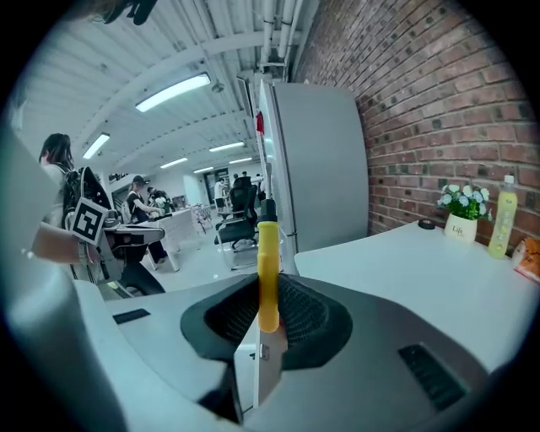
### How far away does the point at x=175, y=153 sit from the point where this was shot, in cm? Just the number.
354.4

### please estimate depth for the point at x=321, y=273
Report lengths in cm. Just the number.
27.5

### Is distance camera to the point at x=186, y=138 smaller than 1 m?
no

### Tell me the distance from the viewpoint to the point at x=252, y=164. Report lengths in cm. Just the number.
381.1

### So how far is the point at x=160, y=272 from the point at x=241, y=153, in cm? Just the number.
368.9

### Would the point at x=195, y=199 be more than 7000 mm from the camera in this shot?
no

